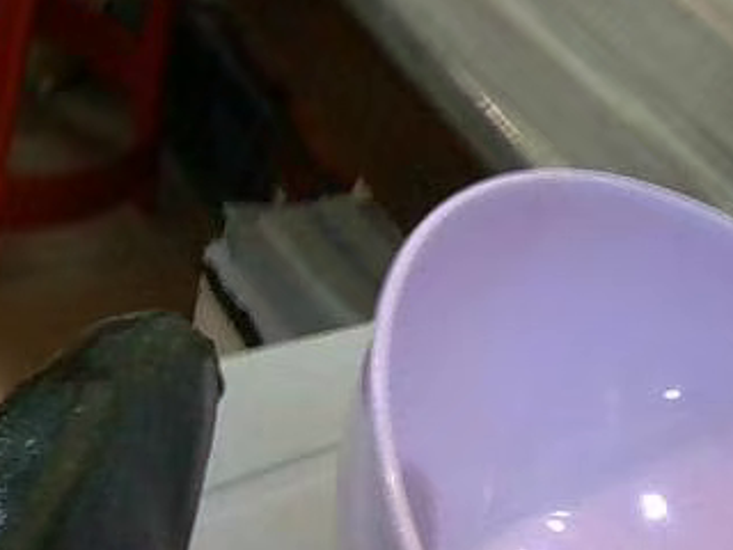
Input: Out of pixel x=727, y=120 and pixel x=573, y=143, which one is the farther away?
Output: Pixel x=727, y=120
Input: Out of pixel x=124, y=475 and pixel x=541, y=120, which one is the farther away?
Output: Pixel x=541, y=120
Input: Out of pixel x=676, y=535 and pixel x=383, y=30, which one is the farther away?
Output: Pixel x=383, y=30
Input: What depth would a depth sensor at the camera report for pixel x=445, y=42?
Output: 35.6cm
